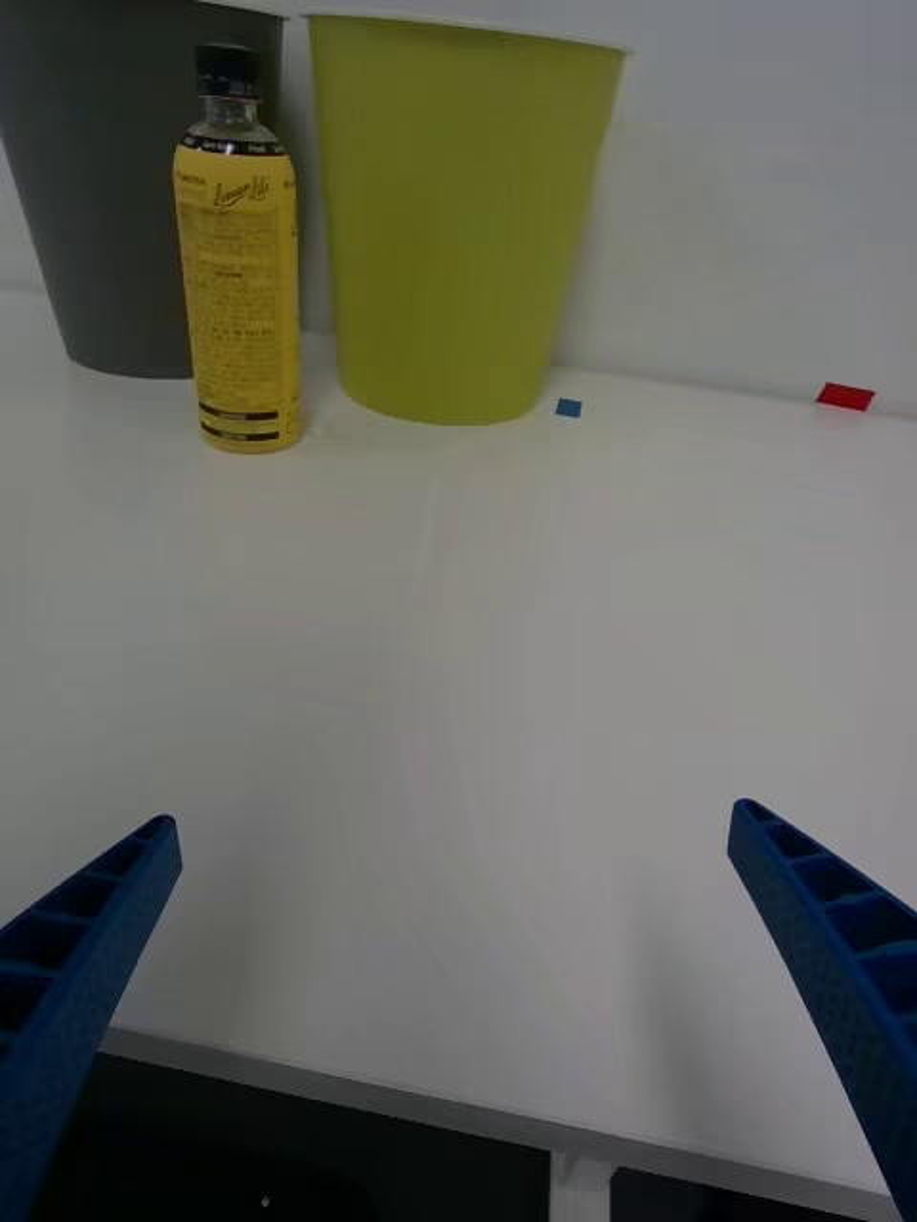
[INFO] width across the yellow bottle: 6.5 cm
